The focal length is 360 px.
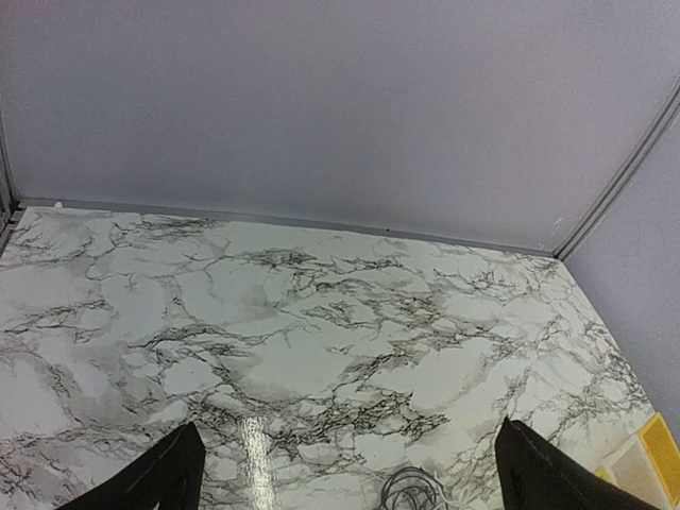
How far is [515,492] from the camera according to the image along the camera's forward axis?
78 millimetres

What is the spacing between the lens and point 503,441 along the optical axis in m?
0.09

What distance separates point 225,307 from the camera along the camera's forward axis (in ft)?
1.29

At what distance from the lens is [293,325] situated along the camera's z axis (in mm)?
409

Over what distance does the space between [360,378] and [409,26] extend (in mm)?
434

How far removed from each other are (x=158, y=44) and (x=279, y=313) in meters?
0.35

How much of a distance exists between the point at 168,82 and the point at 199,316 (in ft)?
0.93

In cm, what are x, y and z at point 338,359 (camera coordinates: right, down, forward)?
(-0.9, 11.0, 39.7)

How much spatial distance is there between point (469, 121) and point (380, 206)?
203 mm

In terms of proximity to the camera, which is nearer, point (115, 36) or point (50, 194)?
point (115, 36)

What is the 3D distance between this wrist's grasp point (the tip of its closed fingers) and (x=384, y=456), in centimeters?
27.9

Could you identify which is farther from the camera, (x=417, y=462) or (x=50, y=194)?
(x=50, y=194)

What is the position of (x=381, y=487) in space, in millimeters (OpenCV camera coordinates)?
(34, 220, 303)

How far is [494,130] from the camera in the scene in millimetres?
530

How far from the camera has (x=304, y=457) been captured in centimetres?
30.3

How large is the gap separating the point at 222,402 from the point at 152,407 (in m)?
0.07

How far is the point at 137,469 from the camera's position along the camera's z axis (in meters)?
0.06

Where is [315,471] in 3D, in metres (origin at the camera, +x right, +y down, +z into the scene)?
(-0.030, 0.195, 0.296)

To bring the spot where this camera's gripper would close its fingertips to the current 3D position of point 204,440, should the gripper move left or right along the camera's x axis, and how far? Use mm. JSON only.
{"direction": "left", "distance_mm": 130}

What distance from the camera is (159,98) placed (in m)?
0.37

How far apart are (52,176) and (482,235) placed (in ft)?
2.60

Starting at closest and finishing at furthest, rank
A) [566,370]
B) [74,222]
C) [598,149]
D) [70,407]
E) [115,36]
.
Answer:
[70,407]
[115,36]
[74,222]
[566,370]
[598,149]

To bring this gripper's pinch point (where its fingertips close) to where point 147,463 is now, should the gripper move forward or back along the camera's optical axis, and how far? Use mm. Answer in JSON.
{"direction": "back", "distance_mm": 26}

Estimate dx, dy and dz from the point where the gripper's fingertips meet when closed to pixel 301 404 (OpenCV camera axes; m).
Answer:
(-0.047, 0.091, 0.250)

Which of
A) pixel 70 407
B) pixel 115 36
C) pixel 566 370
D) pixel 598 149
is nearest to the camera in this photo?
pixel 70 407

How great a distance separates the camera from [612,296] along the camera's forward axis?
0.71 metres
